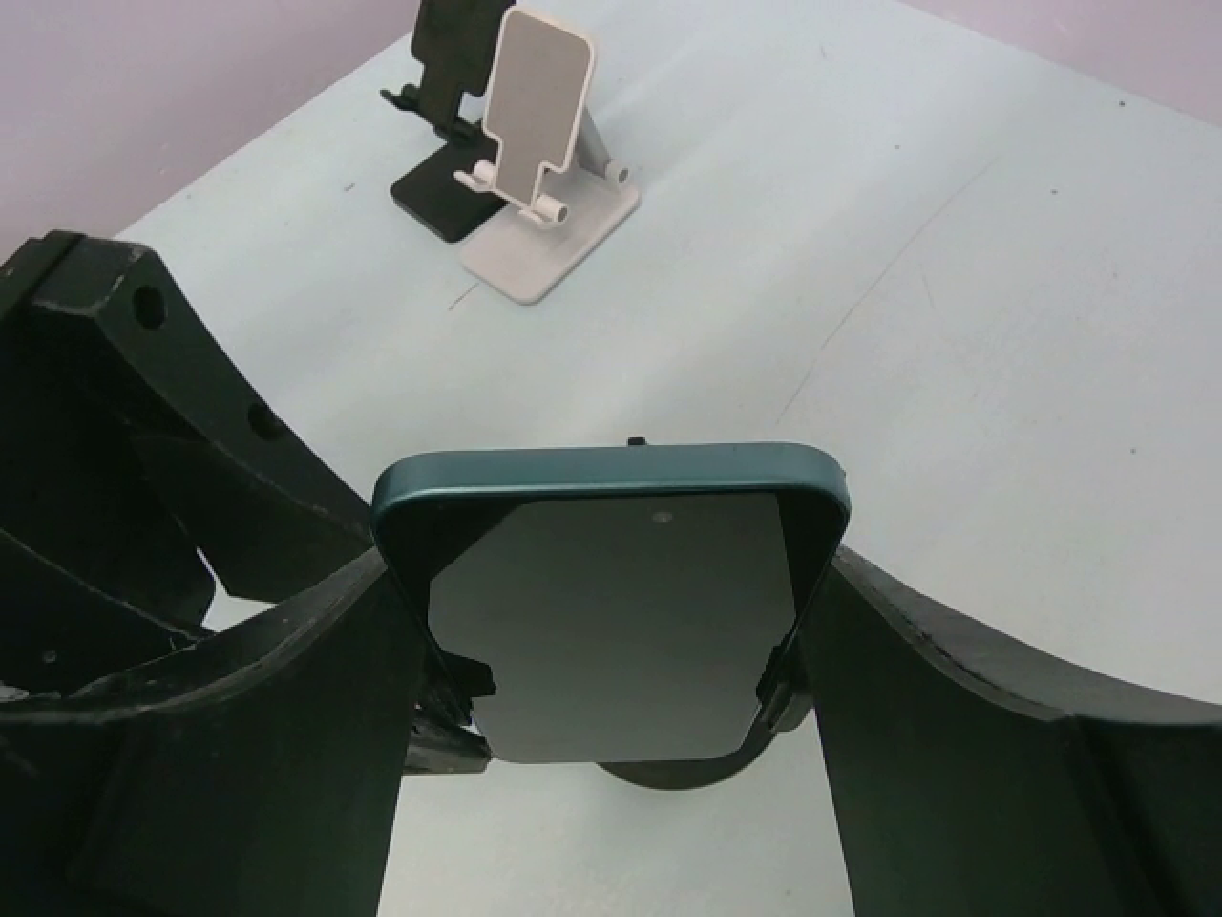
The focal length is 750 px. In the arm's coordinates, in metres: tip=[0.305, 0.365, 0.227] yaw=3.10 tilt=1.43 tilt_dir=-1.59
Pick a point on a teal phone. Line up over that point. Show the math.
Teal phone: pixel (611, 593)
Going straight down, the gripper lands at: (682, 744)
Offset right in the image ≈ 0.003 m
Offset up in the image ≈ -0.016 m, ignoring height (the point only appears above the landing spot because of the viewpoint)
Image right, in the arm's axes = (cos(yaw), sin(yaw)) = (cos(3.10), sin(3.10)) = (-0.999, 0.042)
Image up, in the arm's axes = (-sin(yaw), cos(yaw)) = (-0.042, -0.999)
Move = offset right × image right + offset up × image up = 0.003 × (-0.999, 0.042) + (-0.016) × (-0.042, -0.999) = (-0.002, 0.016) m
New position = tip + move = (0.305, 0.365) + (-0.002, 0.016) = (0.303, 0.381) m
Length of the move = √((-0.002)² + 0.016²) = 0.016 m
Already lined up (within 0.02 m)? 0.016 < 0.02, so yes
